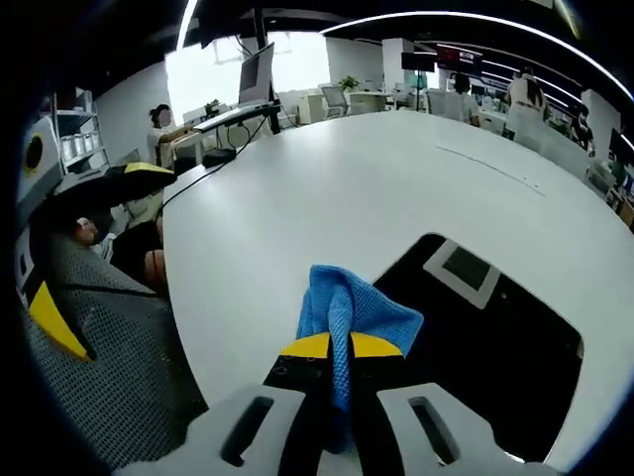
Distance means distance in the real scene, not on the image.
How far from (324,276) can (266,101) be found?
2.390 feet

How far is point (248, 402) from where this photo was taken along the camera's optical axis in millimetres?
47

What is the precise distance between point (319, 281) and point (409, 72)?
6482 millimetres

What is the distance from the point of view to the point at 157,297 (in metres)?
0.15

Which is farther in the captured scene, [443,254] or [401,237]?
[401,237]

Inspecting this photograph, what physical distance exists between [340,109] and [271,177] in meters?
3.11

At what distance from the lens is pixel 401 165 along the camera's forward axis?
0.33m

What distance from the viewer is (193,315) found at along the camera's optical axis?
14.6 cm

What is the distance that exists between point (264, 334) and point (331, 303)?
5.7 cm

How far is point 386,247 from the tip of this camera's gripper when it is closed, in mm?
90

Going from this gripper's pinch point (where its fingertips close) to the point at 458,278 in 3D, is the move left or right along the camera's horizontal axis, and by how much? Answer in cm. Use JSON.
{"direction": "right", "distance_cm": 9.8}

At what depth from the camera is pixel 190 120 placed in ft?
5.55

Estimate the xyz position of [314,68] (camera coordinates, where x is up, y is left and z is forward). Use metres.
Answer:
(4.328, 0.362, 3.988)

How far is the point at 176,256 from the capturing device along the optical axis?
0.21 metres

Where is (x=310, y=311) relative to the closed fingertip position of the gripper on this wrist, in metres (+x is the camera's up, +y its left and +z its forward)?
(0.006, 0.024, 0.006)

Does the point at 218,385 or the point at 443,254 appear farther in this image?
the point at 443,254

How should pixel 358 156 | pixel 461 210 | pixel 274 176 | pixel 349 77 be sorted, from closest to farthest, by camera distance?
pixel 461 210
pixel 274 176
pixel 358 156
pixel 349 77

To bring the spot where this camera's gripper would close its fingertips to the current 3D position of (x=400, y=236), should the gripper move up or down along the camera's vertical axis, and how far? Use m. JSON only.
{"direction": "up", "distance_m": 0.057}

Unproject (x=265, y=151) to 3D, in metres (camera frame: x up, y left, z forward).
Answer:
(0.219, 0.157, 0.472)

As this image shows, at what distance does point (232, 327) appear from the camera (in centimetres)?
13.9

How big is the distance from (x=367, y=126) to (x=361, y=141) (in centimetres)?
19.6

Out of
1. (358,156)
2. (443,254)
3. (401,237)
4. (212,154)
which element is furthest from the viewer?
(212,154)

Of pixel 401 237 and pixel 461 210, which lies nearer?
pixel 401 237

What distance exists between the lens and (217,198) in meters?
0.31

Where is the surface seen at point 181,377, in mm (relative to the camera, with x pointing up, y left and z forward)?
(-108, 114, 103)

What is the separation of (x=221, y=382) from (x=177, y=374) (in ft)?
0.14

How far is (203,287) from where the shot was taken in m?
0.17
